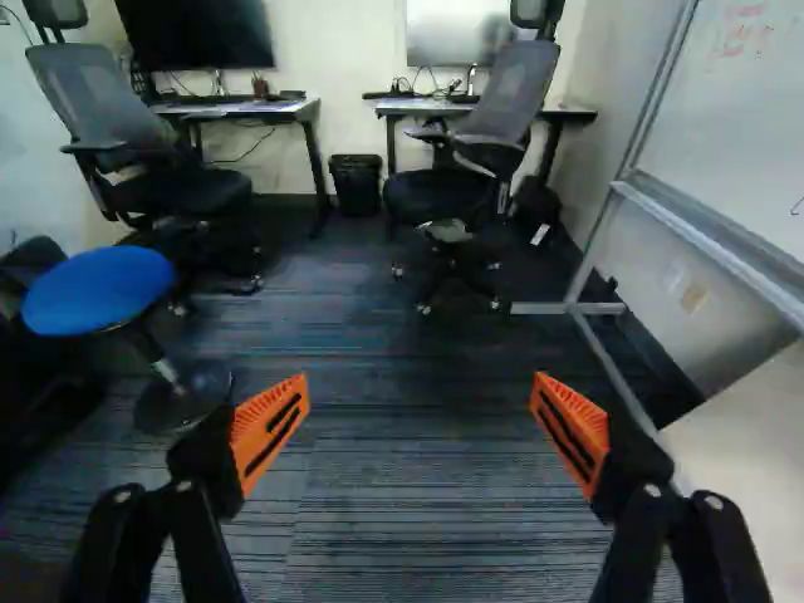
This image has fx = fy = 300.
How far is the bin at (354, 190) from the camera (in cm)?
211.5
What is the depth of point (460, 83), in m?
1.91
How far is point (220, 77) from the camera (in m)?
1.92
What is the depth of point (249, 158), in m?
2.30
